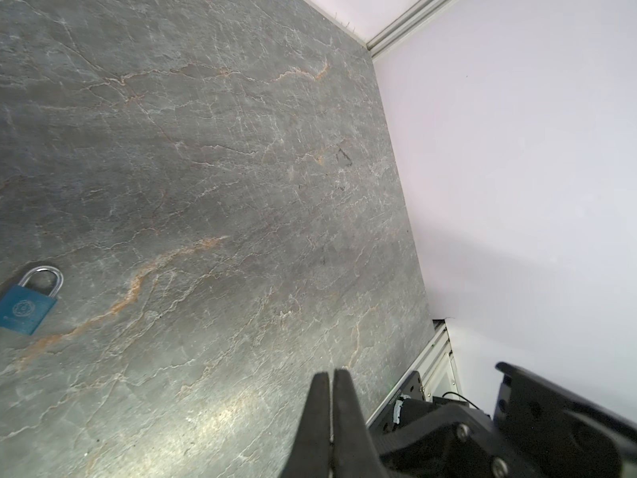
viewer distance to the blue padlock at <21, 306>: 0.18 m.
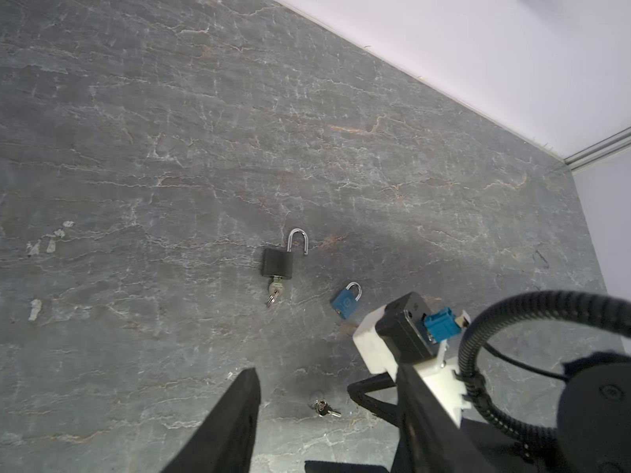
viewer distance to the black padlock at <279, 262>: 0.29 m.
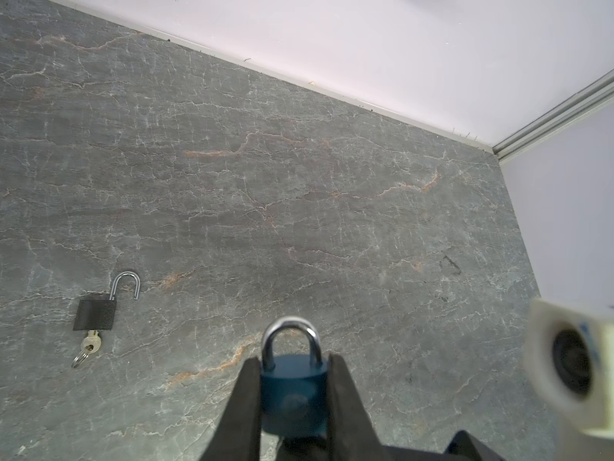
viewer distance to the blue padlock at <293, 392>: 0.08 m.
